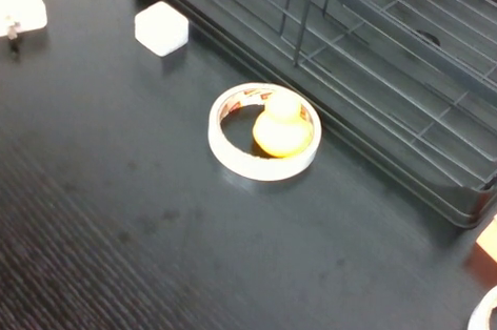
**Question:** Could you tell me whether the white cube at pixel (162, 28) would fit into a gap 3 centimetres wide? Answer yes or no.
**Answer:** No

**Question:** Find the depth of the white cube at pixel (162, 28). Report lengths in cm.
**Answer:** 57.2 centimetres

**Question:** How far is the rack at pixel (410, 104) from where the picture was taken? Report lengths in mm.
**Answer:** 605 millimetres

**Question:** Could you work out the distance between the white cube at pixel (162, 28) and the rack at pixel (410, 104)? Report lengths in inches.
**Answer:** 9.4 inches

